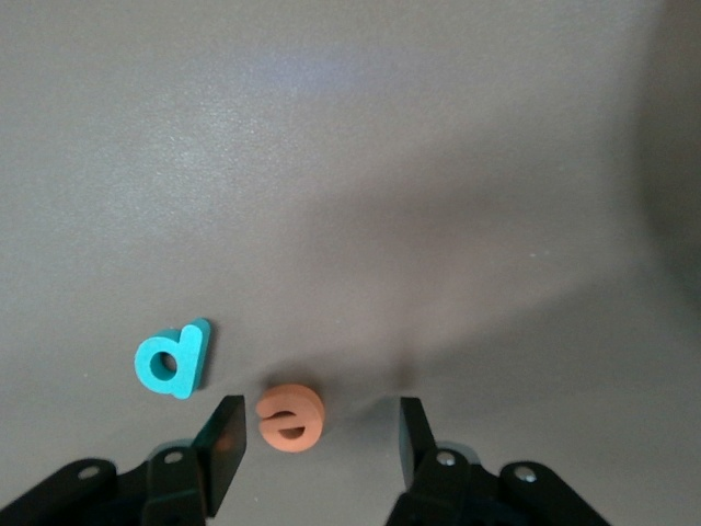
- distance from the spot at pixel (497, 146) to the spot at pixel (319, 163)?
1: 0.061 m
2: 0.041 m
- 1
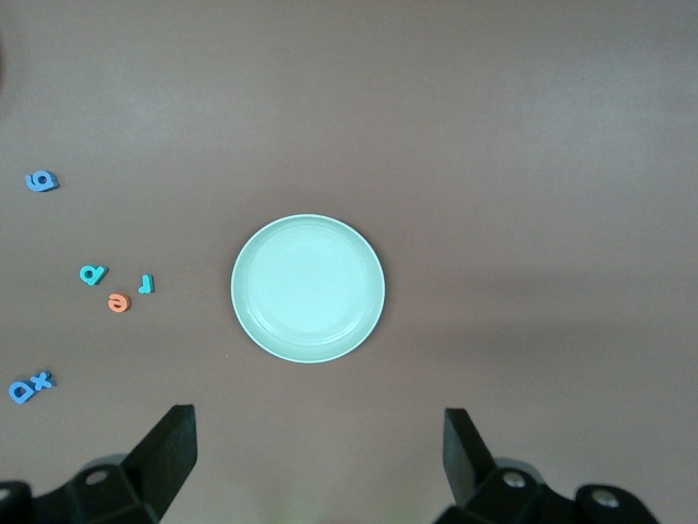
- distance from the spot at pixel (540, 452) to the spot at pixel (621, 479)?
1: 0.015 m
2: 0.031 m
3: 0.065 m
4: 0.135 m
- 4
